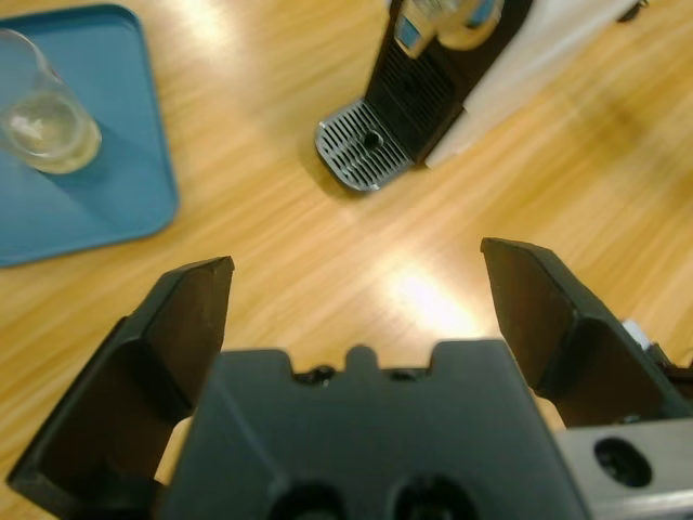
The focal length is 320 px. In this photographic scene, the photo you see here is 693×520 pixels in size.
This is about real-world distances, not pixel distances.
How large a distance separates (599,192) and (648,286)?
0.422 ft

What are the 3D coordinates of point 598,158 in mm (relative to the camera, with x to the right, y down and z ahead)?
(307, -154, 400)

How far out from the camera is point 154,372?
77 millimetres

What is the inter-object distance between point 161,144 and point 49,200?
0.343 feet

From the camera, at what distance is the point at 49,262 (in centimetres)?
26.3

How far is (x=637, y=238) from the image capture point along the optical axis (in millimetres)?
393

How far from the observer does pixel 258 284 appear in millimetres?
296

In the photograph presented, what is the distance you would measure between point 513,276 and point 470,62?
180mm

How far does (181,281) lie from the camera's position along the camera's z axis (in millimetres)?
89

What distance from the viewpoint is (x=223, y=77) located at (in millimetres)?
319

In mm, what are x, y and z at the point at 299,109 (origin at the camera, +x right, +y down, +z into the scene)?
(-56, -176, 330)

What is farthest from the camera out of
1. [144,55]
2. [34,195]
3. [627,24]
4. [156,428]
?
[627,24]

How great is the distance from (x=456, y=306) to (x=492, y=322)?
43mm

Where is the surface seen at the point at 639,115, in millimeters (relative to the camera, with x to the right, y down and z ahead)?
(390, -226, 428)

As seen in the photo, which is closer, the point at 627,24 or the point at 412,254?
the point at 412,254

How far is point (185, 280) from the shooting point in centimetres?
9.1

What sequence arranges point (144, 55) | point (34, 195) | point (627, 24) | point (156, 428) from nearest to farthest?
point (156, 428) → point (34, 195) → point (144, 55) → point (627, 24)

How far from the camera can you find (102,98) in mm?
290

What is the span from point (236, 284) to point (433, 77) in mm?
233

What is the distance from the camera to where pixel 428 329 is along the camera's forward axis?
1.055ft

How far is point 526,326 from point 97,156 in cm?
35.8

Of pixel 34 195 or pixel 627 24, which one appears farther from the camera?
pixel 627 24

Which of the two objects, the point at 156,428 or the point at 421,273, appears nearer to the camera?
the point at 156,428
